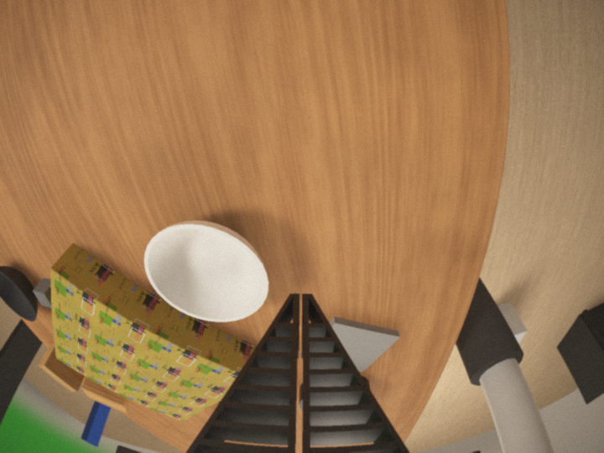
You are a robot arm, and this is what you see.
Let me know the depth of the box at [138, 340]. Reply in plain English. The box at [138, 340] sits about 21.9 cm away.
If I'm looking through this camera, how far away is the block at [44, 292]? Reply in plain English. It's about 21.9 cm away.
Find the distance between point [176, 330] and the camera. Reply in plain English. Its depth is about 23.0 cm.
camera to the bowl at [206, 271] distance pls
Reply in plain English. Depth: 21.7 cm.
What distance separates the tile at [363, 341] from the camera? Reply in plain English. That's 26.0 cm.
Checking: how far is point [580, 153] from my camera right now? Reply in plain English. 77.1 cm from the camera.
